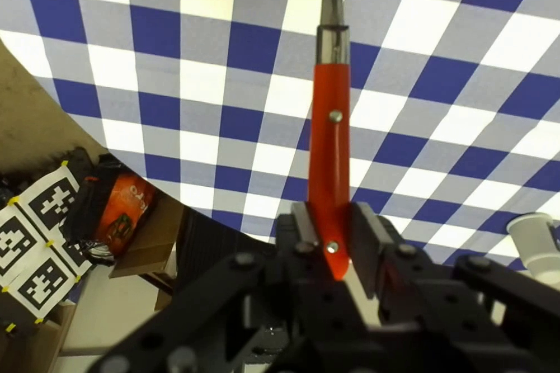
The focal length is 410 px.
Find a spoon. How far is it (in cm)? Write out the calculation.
Position in the image: (331, 134)
Edge pixels: (311, 130), (350, 131)
Apparent span = √((350 - 311)² + (131 - 130)²) = 39 px
Actual span ≈ 1.5 cm
Distance from the camera = focal length · actual span / apparent span = 410 · 1.5 / 39 = 15.8 cm
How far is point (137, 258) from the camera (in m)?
1.550
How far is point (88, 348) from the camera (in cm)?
211.4
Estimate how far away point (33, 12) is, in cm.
34.7
